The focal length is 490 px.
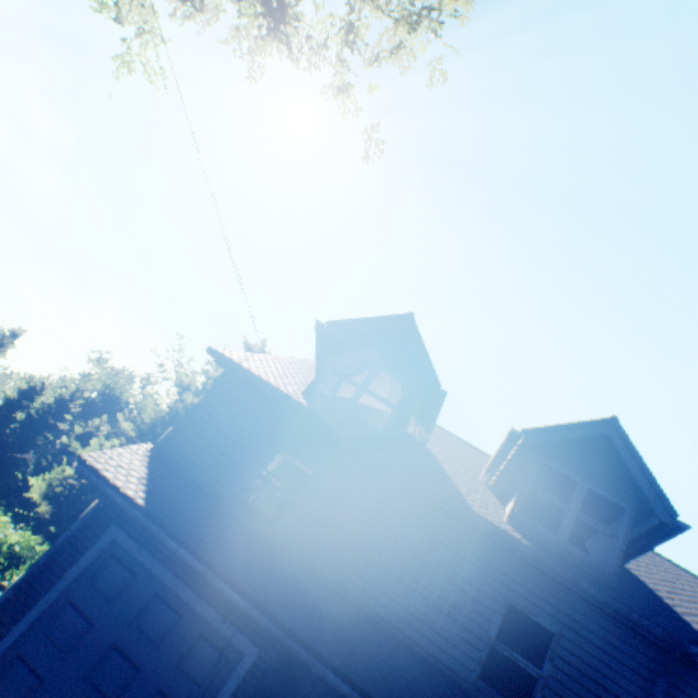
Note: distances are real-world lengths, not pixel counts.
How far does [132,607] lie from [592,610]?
7.88 meters

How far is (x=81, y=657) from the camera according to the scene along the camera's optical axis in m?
7.85

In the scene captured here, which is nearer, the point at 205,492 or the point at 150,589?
the point at 150,589

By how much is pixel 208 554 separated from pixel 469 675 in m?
4.59

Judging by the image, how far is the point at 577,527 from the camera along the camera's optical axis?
1201cm

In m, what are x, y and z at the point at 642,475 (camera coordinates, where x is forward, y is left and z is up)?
(9.83, -5.85, -2.54)

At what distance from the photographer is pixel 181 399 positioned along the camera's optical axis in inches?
1575

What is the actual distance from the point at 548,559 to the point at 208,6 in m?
19.9

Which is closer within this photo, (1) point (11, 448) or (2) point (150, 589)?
(2) point (150, 589)

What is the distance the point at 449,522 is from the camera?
30.8 ft

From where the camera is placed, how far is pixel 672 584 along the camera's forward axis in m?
11.6

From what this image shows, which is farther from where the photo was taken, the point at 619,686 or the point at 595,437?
the point at 595,437

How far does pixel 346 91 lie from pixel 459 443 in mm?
10424

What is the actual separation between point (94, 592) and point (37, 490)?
35.0 meters

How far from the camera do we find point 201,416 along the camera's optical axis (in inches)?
413

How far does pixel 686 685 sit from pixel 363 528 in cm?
566

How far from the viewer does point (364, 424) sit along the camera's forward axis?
425 inches

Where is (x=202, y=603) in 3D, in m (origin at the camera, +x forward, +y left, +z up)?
(8.35, 2.49, -4.33)

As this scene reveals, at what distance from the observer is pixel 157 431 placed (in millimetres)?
40467

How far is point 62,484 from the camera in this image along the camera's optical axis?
35463 mm

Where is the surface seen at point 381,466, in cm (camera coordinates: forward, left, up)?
(983, -66, -237)

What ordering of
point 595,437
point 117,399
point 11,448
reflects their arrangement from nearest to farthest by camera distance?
point 595,437
point 11,448
point 117,399

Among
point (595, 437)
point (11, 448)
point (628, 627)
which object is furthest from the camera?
point (11, 448)
